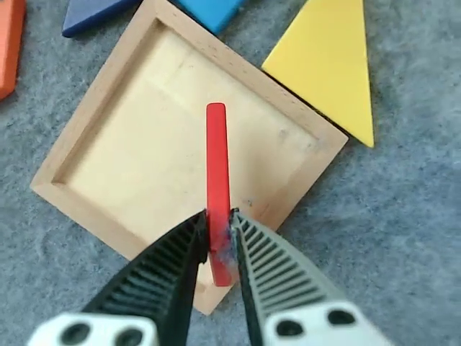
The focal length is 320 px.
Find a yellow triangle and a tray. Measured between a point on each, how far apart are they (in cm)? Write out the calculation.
Yellow triangle: at (331, 65), depth ≈ 15.3 cm
Tray: at (99, 96), depth ≈ 16.5 cm
Gap across the image ≈ 11.5 cm
Depth gap = 16.5 − 15.3 = 1.2 cm
Distance = √(gap across the image² + depth gap²) = √(11.5² + 1.2²) = 11.6 cm
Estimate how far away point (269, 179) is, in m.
0.169
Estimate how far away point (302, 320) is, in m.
0.074
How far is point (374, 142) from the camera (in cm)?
16.4
